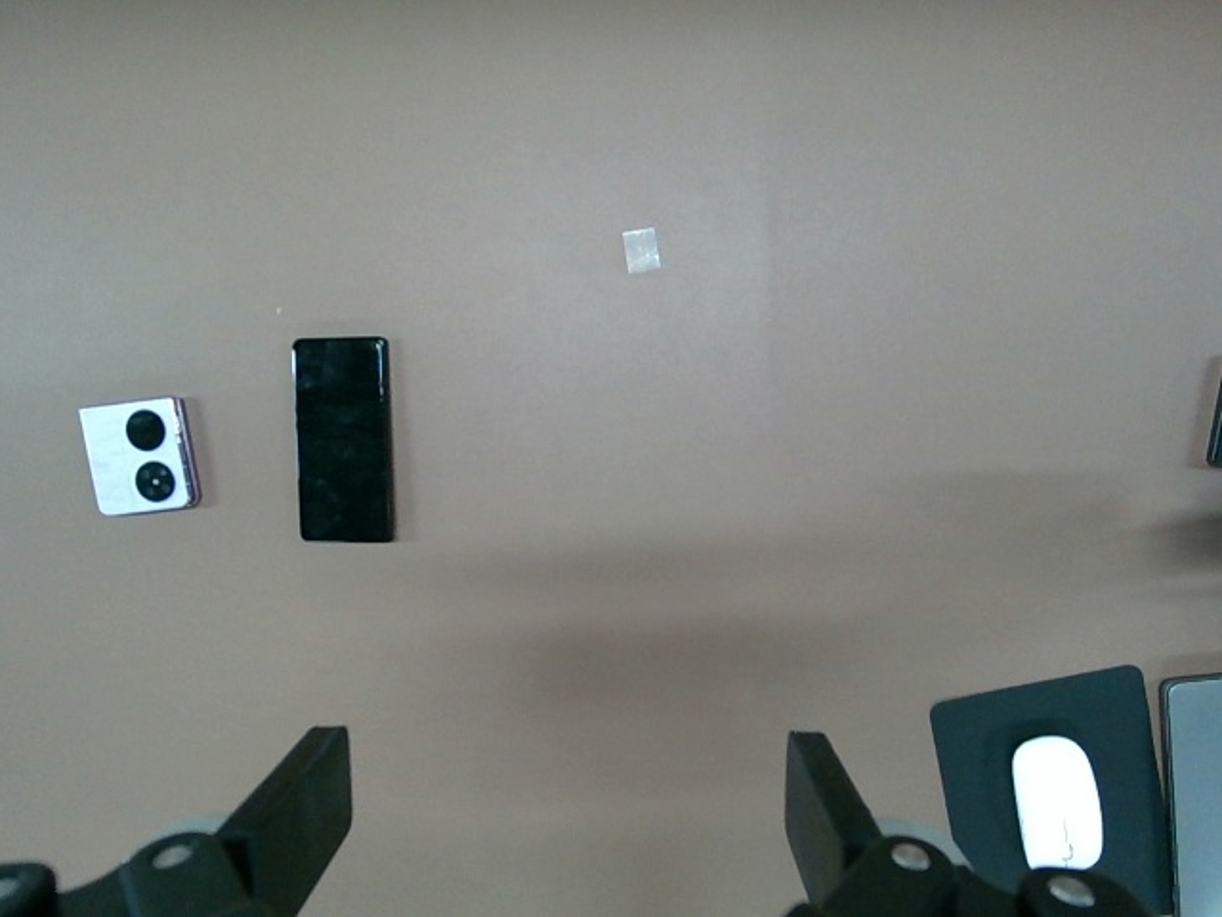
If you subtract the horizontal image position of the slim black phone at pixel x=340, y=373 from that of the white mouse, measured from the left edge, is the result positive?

yes

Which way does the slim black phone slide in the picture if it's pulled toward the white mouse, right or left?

right

